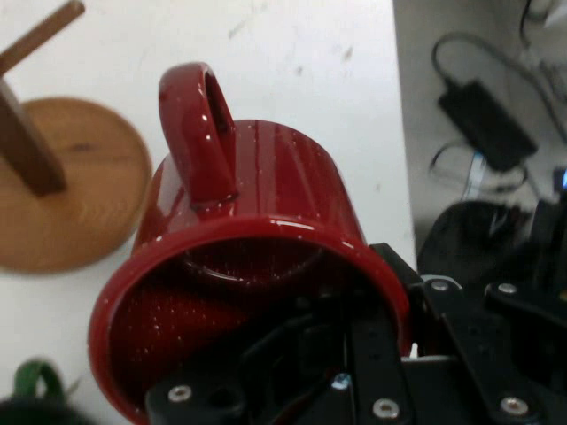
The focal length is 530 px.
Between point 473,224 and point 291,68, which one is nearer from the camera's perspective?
point 291,68

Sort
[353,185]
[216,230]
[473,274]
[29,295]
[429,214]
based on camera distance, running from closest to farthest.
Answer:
[216,230] → [29,295] → [353,185] → [473,274] → [429,214]

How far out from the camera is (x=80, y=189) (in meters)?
0.393

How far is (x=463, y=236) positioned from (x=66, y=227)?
0.663 meters

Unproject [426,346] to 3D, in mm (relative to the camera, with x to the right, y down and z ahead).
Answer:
(38, 36, 143)

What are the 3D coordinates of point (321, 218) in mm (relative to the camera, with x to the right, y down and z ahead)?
(10, 2, 140)

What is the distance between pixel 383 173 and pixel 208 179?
305mm

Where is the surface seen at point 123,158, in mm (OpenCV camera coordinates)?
(-121, -41, 405)

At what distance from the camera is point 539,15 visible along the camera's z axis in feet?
3.972

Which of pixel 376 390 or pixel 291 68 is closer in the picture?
pixel 376 390

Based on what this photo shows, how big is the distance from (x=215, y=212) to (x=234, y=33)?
375 millimetres

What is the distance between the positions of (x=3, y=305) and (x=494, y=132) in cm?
95.9

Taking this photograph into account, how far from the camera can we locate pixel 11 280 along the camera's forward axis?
0.376 metres

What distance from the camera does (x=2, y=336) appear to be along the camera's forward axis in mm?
361

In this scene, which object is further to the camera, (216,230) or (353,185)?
(353,185)

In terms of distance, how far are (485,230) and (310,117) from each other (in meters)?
0.521

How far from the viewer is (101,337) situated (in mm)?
142

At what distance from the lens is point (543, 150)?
1092mm

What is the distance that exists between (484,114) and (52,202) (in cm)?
92.4

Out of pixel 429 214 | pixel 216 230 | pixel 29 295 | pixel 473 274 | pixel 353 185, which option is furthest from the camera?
pixel 429 214

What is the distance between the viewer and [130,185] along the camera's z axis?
1.303 feet

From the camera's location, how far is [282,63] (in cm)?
46.2

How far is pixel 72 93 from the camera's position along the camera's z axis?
0.438 m
